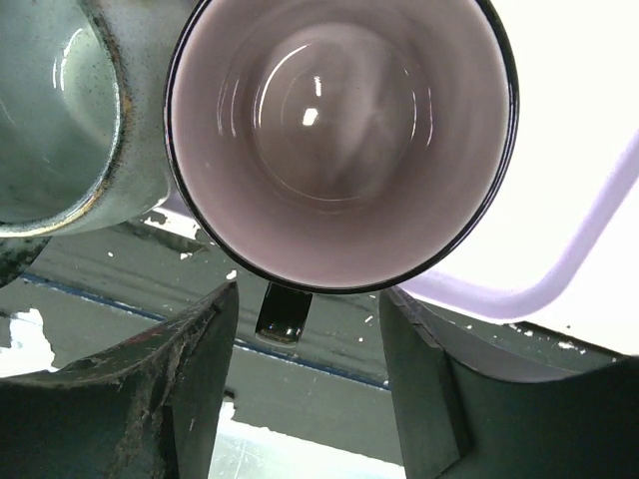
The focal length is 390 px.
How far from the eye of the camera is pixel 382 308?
13.9cm

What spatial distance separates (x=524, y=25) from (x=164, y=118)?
15.5 centimetres

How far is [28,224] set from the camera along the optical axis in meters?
0.109

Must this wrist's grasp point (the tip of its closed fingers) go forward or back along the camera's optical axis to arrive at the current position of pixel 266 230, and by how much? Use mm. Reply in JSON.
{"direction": "back", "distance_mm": 24}

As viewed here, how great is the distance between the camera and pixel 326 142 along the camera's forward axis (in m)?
0.161

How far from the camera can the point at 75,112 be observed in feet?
0.553

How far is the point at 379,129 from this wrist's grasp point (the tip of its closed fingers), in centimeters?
7.2

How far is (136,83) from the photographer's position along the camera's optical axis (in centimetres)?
9.9

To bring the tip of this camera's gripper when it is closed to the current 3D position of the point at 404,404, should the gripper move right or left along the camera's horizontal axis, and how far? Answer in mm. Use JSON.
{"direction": "right", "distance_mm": 27}

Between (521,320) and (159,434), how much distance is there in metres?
0.201

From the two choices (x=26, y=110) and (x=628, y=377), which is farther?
(x=26, y=110)

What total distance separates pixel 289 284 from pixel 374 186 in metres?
0.067

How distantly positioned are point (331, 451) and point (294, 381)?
57mm

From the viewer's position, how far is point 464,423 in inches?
2.60

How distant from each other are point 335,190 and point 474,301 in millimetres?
100

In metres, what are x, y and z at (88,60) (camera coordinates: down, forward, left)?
(-0.074, 0.157, 0.094)

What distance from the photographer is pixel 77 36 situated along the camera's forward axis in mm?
154

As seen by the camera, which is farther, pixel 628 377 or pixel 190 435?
pixel 190 435

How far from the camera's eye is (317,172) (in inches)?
6.46

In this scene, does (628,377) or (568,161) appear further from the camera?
(568,161)

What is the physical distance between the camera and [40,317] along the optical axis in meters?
0.214

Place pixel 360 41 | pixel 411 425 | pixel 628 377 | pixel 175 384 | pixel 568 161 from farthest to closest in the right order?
pixel 568 161
pixel 360 41
pixel 411 425
pixel 175 384
pixel 628 377

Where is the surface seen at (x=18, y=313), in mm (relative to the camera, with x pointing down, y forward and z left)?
(39, 213, 166)

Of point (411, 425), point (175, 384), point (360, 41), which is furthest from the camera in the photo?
point (360, 41)

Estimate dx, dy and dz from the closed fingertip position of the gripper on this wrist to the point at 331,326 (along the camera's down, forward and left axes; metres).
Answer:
(0.026, 0.066, -0.011)

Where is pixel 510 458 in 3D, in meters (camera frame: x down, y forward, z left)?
(0.032, 0.057, -0.028)

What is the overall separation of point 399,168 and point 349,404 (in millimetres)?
147
